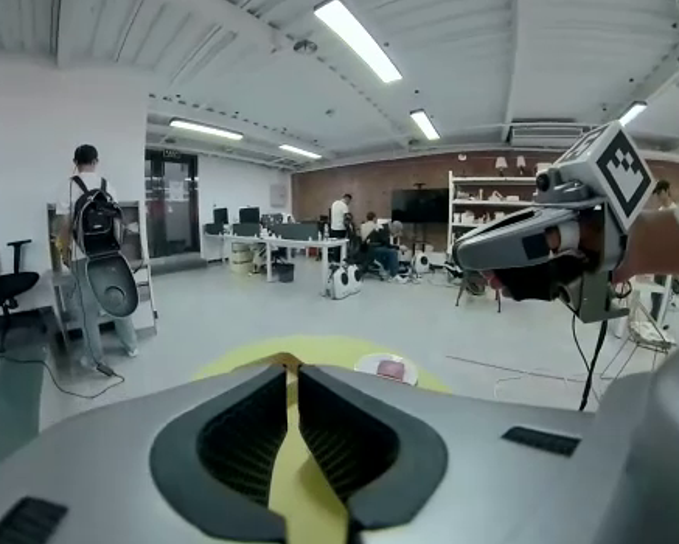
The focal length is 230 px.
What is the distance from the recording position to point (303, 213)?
608.3 cm

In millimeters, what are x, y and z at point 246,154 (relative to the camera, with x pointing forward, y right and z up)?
(4684, -2095, 2712)

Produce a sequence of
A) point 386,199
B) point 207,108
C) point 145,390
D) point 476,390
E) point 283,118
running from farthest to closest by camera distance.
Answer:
point 386,199 → point 283,118 → point 207,108 → point 476,390 → point 145,390

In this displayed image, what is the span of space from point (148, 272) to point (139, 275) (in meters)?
0.092

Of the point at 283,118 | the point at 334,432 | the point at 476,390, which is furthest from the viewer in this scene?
the point at 283,118

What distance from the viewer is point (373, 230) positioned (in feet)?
13.416

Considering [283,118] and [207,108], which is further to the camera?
[283,118]

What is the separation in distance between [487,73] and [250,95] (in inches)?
123.12

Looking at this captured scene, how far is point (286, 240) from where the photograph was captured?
3.393m

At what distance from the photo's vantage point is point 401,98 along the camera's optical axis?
2.949m

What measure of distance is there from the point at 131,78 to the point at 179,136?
2.043 m

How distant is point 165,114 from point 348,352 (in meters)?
3.718

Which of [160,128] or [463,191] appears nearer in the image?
[160,128]

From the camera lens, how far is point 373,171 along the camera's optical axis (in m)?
5.309

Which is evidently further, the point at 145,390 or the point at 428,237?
the point at 428,237

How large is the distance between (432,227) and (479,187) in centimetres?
125.0

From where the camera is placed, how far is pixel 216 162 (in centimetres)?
448.8

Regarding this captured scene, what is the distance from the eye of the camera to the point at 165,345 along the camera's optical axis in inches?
66.81

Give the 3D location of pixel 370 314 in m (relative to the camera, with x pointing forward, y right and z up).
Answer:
(2.727, 0.361, -0.494)

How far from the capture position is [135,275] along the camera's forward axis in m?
1.612

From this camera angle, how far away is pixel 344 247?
11.372 feet

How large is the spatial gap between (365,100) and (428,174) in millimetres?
2422

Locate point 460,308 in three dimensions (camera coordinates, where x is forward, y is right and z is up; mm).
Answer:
(2911, 1546, -478)
